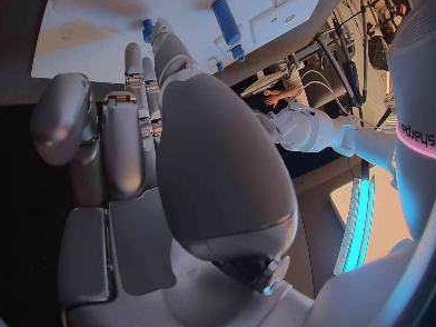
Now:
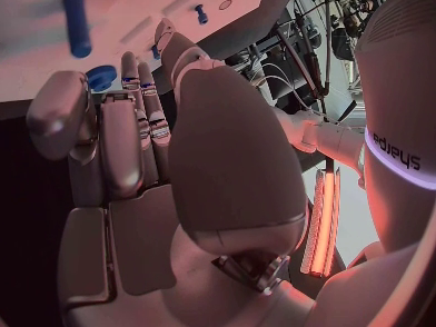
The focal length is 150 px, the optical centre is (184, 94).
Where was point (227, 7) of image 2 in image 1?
[290, 20]
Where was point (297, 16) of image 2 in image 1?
[336, 25]
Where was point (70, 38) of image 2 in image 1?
[226, 30]
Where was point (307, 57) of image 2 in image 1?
[346, 65]
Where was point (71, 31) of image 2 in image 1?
[226, 25]
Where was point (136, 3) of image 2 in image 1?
[239, 13]
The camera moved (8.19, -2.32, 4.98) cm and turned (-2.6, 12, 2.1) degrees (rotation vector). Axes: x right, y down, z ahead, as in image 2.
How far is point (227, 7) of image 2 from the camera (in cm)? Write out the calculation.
In image 1: (290, 20)
Lens distortion: too large to triangulate
Depth ≈ 22.3 cm
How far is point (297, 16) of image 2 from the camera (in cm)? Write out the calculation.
In image 1: (336, 25)
Lens distortion: too large to triangulate
Depth ≈ 56.5 cm
